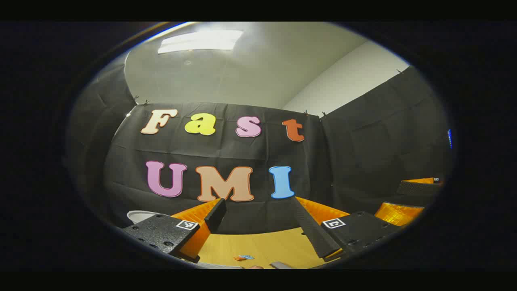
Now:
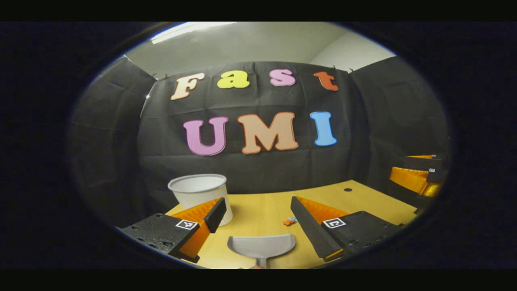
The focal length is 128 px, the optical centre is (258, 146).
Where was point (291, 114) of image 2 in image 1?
[249, 169]
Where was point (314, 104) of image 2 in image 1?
[275, 158]
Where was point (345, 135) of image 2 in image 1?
[305, 186]
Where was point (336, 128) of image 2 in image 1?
[295, 181]
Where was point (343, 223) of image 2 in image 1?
on the gripper
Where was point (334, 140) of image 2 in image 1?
[292, 193]
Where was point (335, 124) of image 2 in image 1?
[294, 177]
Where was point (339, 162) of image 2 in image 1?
hidden
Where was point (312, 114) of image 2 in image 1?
[271, 169]
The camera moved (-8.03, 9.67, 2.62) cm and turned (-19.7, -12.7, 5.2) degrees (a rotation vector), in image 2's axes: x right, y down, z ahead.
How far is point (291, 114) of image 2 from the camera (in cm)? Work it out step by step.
Same point in image 1: (249, 169)
Lens distortion: too large to triangulate
Depth ≈ 72.6 cm
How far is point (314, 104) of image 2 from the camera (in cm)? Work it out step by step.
Same point in image 1: (275, 158)
Lens distortion: too large to triangulate
Depth ≈ 74.2 cm
